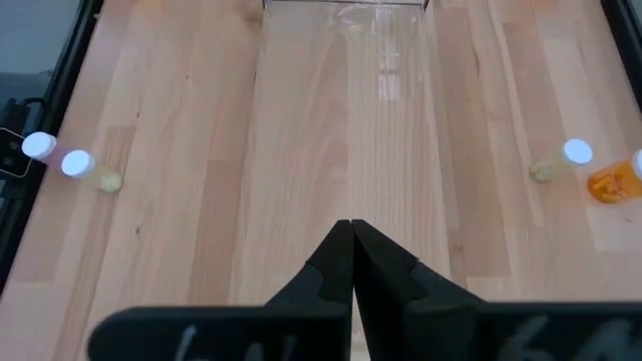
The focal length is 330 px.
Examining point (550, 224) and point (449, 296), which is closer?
point (449, 296)

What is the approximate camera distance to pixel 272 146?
336 millimetres

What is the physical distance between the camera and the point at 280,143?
1.107ft

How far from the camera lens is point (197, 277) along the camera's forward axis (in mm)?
335

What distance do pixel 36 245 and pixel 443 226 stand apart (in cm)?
42.3

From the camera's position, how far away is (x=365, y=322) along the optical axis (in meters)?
0.088

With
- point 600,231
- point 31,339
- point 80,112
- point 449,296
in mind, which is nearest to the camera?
point 449,296

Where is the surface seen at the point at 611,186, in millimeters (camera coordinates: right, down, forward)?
(307, 5, 340)

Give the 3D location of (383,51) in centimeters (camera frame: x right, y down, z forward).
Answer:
(7.4, -15.0, 37.7)

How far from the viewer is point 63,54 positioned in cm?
42.8

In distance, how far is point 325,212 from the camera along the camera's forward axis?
0.312 meters

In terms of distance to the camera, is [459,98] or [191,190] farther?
[459,98]

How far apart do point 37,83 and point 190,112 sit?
0.203m

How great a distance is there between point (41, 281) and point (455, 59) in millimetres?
544

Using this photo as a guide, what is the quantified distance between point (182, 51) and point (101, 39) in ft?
0.381

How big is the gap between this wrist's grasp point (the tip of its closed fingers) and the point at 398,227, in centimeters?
20.9

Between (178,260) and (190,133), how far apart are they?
0.148 meters

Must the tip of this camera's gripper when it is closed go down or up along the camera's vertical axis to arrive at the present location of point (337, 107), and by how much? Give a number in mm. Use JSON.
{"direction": "up", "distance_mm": 97}

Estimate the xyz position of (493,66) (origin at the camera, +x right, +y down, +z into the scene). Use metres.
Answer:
(0.227, -0.150, 0.424)

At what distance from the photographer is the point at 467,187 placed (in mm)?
368

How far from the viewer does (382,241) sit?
0.087 meters

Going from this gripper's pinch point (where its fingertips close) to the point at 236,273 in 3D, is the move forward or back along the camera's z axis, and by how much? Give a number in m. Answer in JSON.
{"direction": "forward", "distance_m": 0.184}

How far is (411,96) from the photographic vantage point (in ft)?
1.171

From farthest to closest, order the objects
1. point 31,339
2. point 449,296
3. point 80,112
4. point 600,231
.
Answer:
point 80,112 → point 600,231 → point 31,339 → point 449,296

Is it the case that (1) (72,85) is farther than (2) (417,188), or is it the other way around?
(1) (72,85)

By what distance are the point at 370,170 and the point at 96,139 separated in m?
0.326

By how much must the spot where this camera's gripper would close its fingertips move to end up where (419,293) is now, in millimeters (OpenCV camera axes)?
(8, 3, -48)
